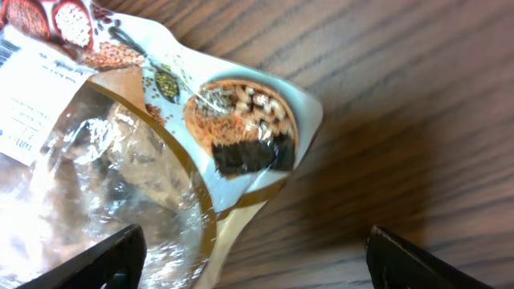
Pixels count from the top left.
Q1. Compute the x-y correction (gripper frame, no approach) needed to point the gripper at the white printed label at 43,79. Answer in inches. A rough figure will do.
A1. 3 inches to the left, 2 inches up

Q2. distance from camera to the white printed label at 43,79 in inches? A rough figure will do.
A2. 4 inches

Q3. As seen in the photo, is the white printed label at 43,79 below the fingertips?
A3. no

